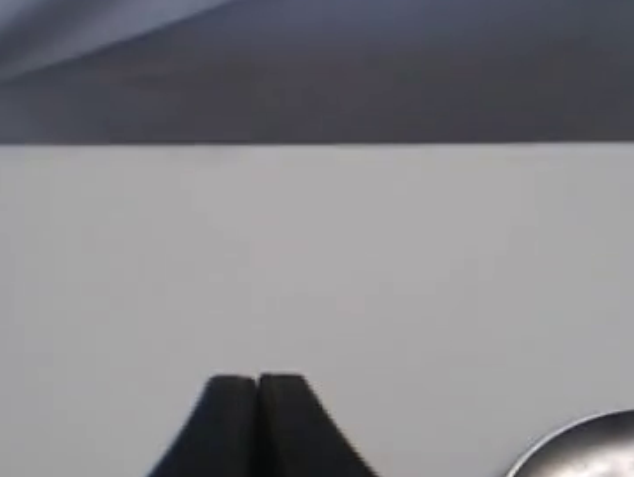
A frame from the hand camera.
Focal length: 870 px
Checking: how far is point <277, 116> from my camera right now in millimetres? Return JSON.
=> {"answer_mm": 1167}
What's the distance from my viewpoint to point <578, 9> in millimetres? Return JSON.
=> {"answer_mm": 1123}
What distance is point <22, 234> from the camera at in millimetres? Return JSON.
=> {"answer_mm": 642}
